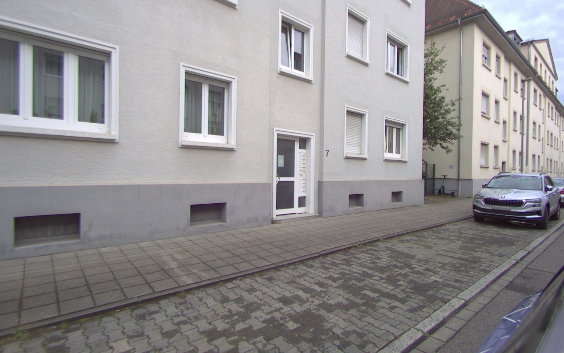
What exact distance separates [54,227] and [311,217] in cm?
574

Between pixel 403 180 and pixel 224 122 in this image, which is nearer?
pixel 224 122

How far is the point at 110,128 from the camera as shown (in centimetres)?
513

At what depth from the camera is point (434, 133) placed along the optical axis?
1518 cm

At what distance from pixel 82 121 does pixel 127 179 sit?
1156mm

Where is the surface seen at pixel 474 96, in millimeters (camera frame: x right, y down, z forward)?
(11493, -4314, 17058)

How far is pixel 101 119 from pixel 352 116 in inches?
286

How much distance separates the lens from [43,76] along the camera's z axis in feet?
15.7

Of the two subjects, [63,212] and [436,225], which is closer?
[63,212]

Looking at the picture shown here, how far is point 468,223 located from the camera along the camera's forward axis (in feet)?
29.0

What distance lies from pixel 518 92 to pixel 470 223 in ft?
70.4

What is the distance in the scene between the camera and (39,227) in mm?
4534

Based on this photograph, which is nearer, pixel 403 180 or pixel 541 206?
pixel 541 206

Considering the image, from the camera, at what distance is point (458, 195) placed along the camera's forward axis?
17554 millimetres

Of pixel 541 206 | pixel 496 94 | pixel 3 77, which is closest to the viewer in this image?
pixel 3 77

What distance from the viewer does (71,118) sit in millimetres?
4835

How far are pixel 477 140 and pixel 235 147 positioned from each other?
660 inches

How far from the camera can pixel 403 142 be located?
39.4 ft

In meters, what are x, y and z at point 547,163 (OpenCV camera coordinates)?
(29.69, -1.00, 32.21)

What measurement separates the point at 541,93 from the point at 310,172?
110ft

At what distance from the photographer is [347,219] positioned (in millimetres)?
8283

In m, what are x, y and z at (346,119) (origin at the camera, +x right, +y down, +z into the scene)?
(2.17, -1.62, 9.24)

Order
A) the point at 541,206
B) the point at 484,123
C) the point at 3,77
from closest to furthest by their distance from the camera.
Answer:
the point at 3,77
the point at 541,206
the point at 484,123
